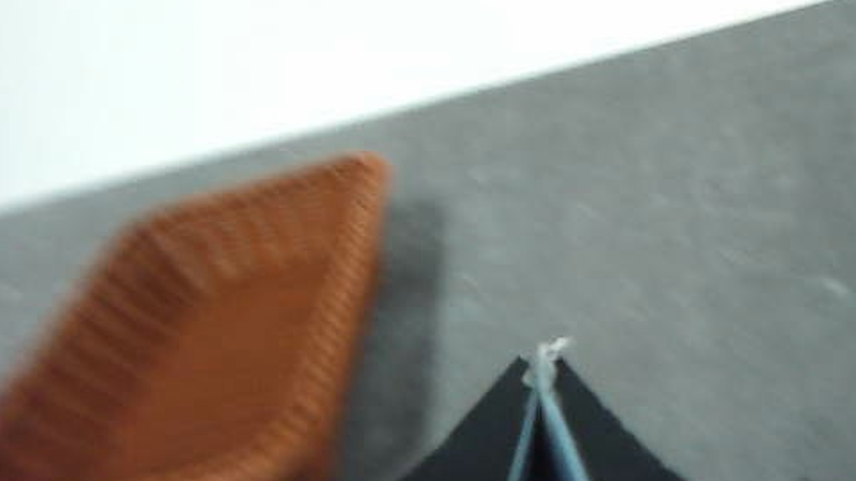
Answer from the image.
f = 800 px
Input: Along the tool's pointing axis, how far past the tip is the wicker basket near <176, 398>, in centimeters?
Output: 28.1cm
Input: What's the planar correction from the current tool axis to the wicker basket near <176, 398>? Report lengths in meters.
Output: 0.214m left and 0.193m down
